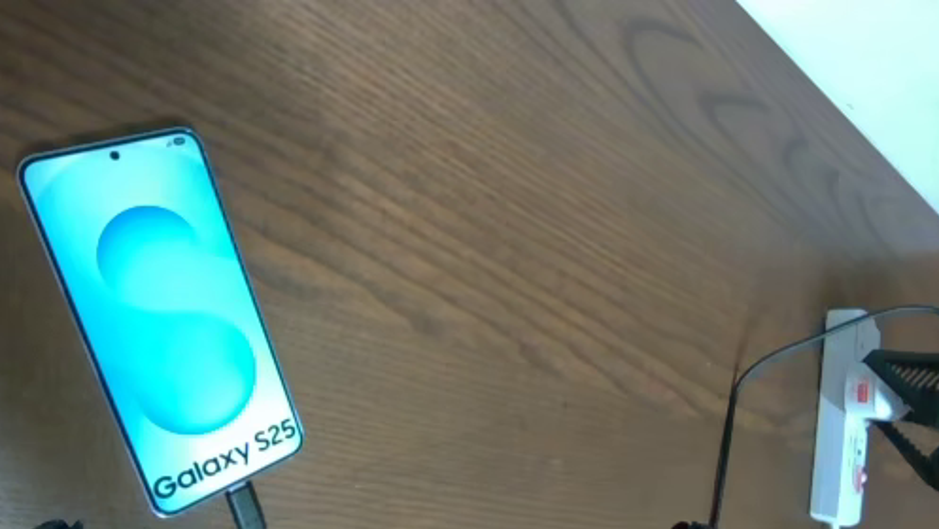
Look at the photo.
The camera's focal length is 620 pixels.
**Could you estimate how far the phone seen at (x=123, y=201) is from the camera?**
Looks like 23.6 centimeters.

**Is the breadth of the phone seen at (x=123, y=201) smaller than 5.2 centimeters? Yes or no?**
No

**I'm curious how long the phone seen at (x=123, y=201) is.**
It's 14.5 centimeters long.

